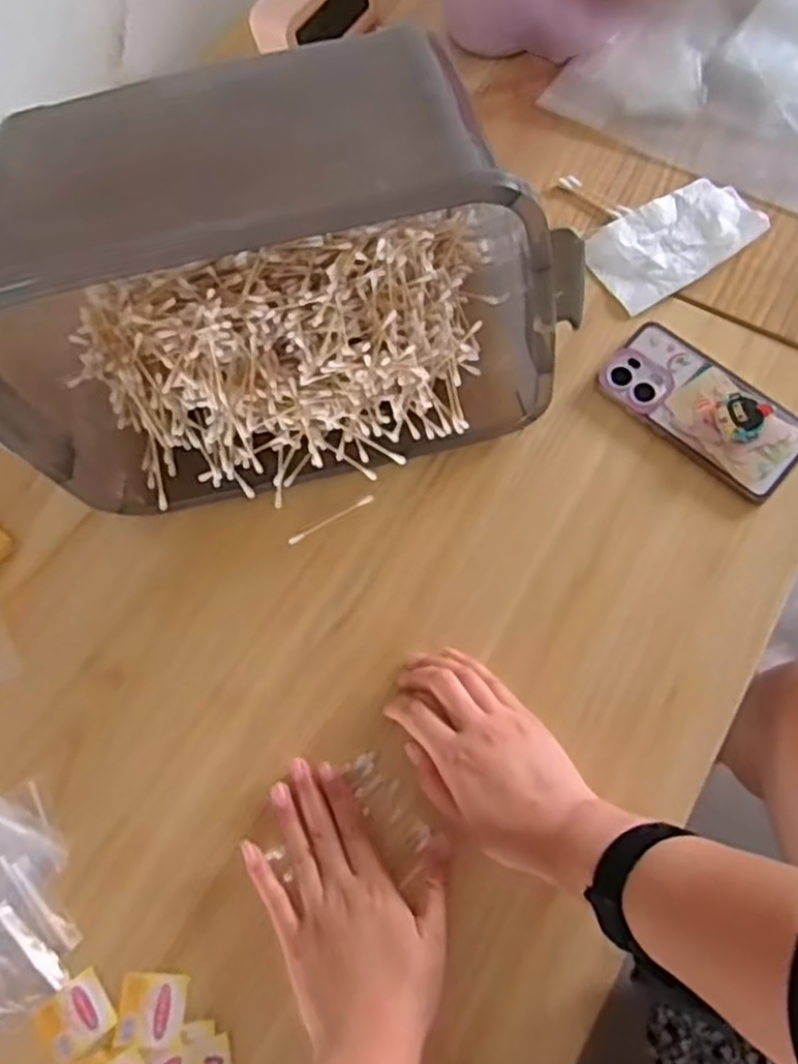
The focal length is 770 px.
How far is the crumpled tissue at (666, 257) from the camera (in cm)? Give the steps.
Edge pixels: (600, 284), (739, 194)
Physical size ≈ 14.4 cm
Apparent size = √((739 - 600)² + (284 - 194)²) = 166 px
Depth = focal length × physical size / apparent size = 770 × 14.4 / 166 = 66.8 cm
